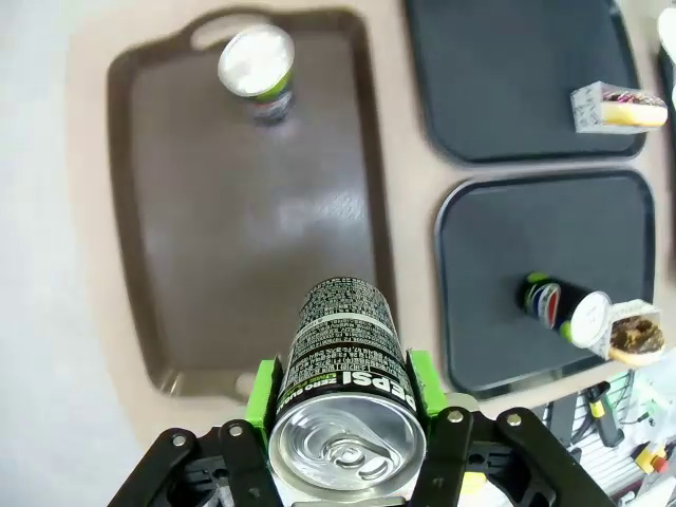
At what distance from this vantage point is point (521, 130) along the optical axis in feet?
1.266

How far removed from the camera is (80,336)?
1.346ft

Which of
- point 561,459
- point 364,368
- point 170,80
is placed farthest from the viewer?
point 170,80

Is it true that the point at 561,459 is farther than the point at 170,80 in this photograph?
No

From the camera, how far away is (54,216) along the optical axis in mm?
380

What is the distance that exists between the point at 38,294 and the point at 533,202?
0.633 m

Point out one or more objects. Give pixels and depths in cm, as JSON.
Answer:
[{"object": "Pepsi can", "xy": [344, 358], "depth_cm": 13.7}]

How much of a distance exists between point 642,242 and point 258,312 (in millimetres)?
522

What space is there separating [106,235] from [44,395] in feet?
1.014

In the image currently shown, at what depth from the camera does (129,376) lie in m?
0.416

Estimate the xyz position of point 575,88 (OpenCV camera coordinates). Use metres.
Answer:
(0.296, -0.212, 0.378)

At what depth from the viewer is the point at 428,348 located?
42.3 cm

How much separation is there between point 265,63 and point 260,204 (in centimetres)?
16.2

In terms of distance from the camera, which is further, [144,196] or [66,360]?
[66,360]

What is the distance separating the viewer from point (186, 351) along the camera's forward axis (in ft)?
1.349

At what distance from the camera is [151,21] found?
0.347 m

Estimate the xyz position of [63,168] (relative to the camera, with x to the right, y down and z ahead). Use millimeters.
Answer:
(-331, -109, 371)

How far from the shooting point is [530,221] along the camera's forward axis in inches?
15.89
